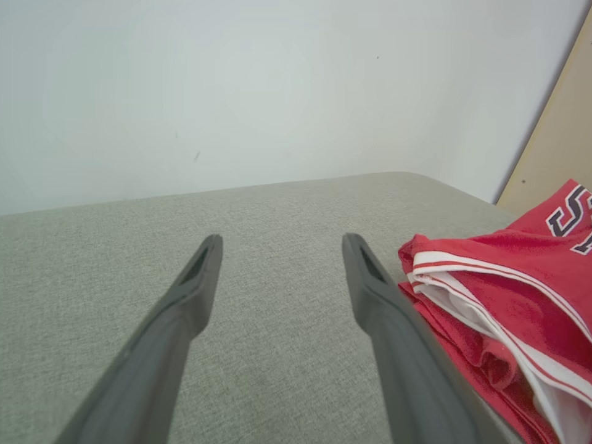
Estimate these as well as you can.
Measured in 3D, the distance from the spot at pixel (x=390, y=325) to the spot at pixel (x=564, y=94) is 115.5 centimeters.
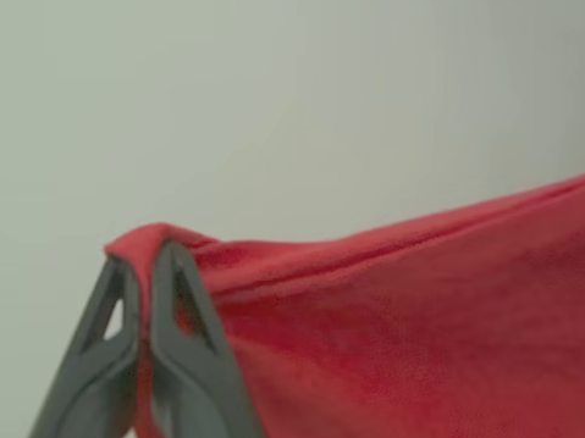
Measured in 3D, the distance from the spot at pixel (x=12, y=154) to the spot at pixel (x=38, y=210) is 4.7 centimeters.
